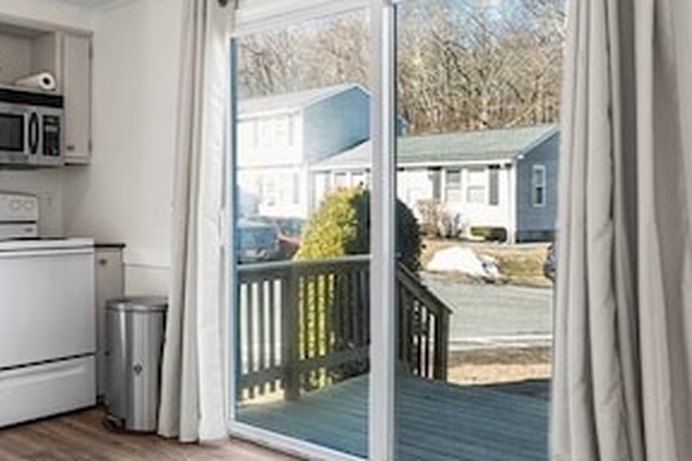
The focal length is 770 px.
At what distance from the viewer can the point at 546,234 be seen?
2.96 m

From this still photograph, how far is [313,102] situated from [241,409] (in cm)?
158

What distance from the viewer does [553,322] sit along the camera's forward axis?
2793 mm

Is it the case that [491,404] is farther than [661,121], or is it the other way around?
[491,404]

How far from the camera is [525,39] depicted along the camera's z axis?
9.92ft

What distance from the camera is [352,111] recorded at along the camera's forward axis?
3469 millimetres

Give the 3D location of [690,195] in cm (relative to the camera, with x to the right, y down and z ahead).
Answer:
(100, -10, 258)

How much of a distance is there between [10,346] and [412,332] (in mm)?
1997

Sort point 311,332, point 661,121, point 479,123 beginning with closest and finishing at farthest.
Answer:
point 661,121 → point 479,123 → point 311,332

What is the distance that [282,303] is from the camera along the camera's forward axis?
3.77 metres

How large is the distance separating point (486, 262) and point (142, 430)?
191 cm

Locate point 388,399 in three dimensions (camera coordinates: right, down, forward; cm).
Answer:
(16, 71, 331)

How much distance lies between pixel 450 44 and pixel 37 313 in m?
2.40

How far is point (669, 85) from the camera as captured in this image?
2.54 metres

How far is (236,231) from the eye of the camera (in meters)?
3.88

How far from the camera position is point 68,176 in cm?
463

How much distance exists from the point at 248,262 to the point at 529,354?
144 centimetres

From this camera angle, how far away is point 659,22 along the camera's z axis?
2541 millimetres

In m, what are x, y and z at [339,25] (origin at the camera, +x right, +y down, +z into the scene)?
(-0.04, -0.91, 3.50)

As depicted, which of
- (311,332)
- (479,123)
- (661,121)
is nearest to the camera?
(661,121)

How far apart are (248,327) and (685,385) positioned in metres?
2.00

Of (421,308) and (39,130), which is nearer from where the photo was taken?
(421,308)

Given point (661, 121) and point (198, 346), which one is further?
point (198, 346)
